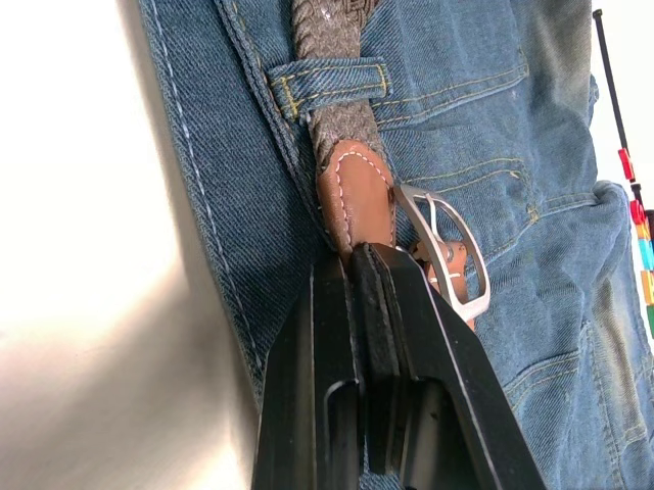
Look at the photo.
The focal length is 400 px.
the spot at 29,109 observed depth: 7 centimeters.
the spot at 353,52 camera range: 12 centimeters.
distance camera to the buckle at 441,250: 11 centimeters.
estimated depth of the spot at 104,138: 8 centimeters.
